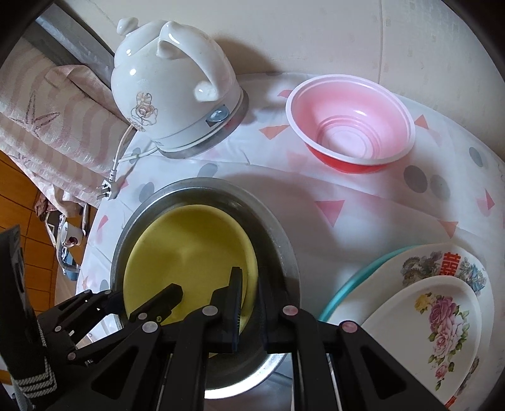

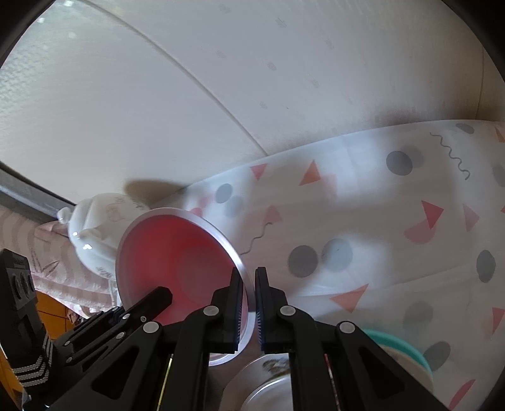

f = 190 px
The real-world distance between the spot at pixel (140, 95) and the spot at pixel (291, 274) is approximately 9.9 inches.
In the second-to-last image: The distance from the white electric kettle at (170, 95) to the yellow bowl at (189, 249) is 5.9 inches.
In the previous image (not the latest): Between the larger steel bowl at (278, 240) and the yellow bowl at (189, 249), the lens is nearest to the larger steel bowl.
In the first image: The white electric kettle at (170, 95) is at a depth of 5.9 inches.
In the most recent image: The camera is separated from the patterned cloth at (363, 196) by 6.5 inches.
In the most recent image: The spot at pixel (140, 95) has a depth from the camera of 6.2 inches.
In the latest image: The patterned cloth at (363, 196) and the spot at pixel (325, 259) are 2.9 inches apart.
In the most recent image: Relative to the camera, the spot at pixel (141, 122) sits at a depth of 7.7 inches.
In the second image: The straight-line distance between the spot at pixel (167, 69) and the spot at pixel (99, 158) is 8.0 inches.
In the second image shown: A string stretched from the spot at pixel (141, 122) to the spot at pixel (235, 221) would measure 7.0 inches.
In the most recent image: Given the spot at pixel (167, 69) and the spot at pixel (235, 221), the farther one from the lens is the spot at pixel (235, 221).
